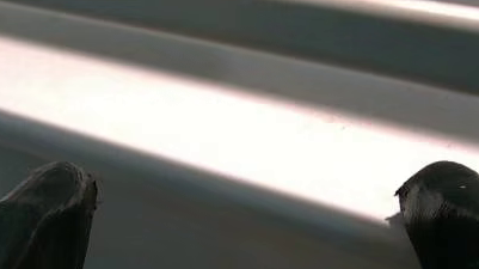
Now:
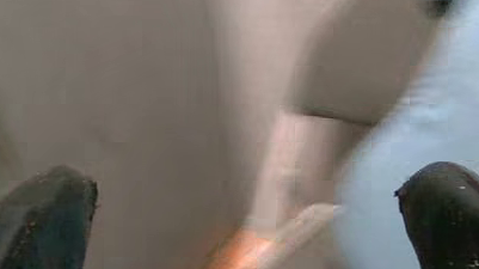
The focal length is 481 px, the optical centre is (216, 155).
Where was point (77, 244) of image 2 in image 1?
on the gripper
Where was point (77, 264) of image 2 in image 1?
on the gripper
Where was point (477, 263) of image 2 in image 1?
on the gripper
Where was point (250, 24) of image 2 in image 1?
hidden
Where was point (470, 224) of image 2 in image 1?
on the gripper
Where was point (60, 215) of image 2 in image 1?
on the gripper
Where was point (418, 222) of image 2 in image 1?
on the gripper
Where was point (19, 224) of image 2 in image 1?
on the gripper
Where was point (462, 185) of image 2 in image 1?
on the gripper
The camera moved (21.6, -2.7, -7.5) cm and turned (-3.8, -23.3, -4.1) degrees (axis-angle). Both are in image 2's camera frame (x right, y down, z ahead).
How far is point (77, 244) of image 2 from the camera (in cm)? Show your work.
Same point in image 1: it moves with the camera, so can't triangulate
Estimated depth: about 8.8 cm
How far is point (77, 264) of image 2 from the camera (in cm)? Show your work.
Same point in image 1: it moves with the camera, so can't triangulate
Estimated depth: about 9.0 cm
